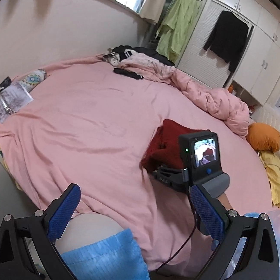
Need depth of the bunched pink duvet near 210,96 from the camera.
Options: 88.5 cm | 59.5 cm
88.5 cm
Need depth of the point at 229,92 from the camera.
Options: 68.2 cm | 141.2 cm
141.2 cm
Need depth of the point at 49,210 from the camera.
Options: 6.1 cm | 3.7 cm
6.1 cm
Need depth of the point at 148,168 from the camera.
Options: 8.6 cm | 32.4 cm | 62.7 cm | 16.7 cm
32.4 cm
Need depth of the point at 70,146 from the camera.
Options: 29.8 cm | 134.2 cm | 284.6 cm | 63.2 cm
29.8 cm
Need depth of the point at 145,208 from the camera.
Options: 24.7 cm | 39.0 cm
24.7 cm
